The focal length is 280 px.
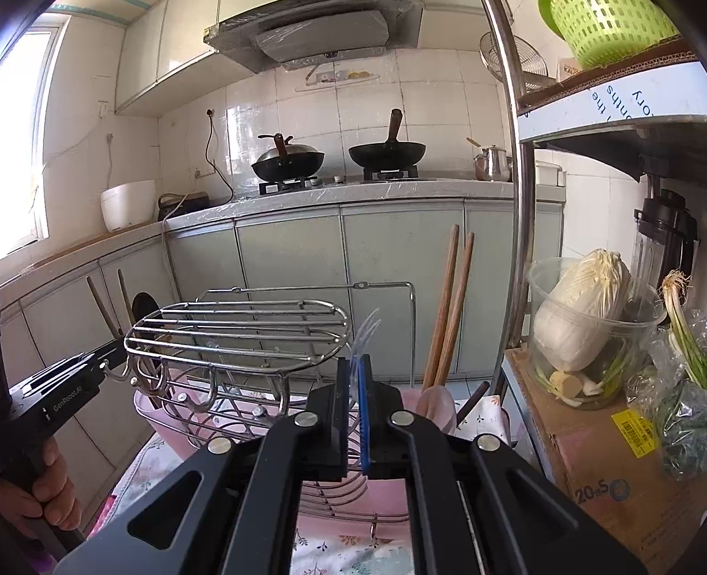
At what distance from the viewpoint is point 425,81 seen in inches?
43.89

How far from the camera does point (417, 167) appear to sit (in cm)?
129.1

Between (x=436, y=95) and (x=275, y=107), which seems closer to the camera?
(x=436, y=95)

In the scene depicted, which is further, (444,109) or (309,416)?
(444,109)

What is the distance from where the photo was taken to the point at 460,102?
1125mm

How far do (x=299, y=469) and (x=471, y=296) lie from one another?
0.942 meters

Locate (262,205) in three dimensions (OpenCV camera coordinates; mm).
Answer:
(-309, -278, 889)

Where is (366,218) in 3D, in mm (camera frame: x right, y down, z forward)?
(42, -219, 867)

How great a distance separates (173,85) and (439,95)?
142.6 cm

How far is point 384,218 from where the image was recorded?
0.858 meters

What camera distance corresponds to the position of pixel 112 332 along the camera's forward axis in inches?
7.51

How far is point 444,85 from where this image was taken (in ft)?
3.628

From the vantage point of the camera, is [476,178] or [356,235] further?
[476,178]

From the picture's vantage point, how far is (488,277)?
0.875m

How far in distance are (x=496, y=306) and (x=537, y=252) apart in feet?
0.806

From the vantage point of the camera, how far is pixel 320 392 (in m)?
0.101

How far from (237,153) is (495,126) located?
142.1cm
